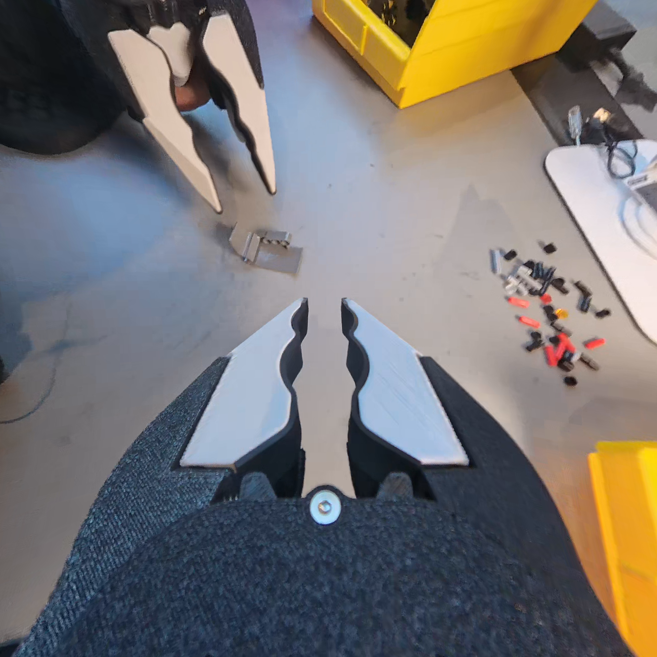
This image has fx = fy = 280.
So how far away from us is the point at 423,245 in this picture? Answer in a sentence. From the viewpoint of this photo, the point at 423,245 is 0.246 m away.
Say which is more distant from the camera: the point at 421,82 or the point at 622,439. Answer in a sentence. In this photo, of the point at 421,82 and the point at 622,439, the more distant one is the point at 421,82.
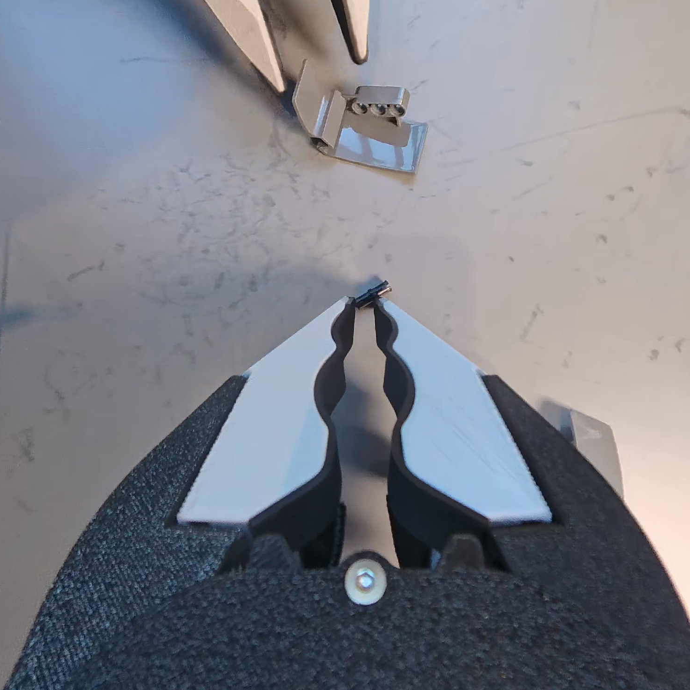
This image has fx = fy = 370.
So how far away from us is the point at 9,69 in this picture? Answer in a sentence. From the viewpoint of this photo, the point at 9,69 is 0.168 m away.
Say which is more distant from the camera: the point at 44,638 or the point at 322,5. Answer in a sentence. In this photo, of the point at 44,638 and the point at 322,5, the more distant one is the point at 322,5.
